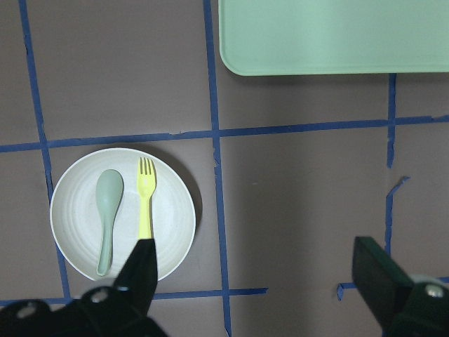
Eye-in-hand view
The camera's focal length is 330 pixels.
Would tapping the plate at column 75, row 221 from the left move it closer to the middle of the image?
yes
Sliding the camera sideways to centre the fork at column 145, row 168, which way should it move, right or left?
left
Which direction, right or left, would you tug the plate at column 75, row 221 to get it nearer the middle of the image?
right
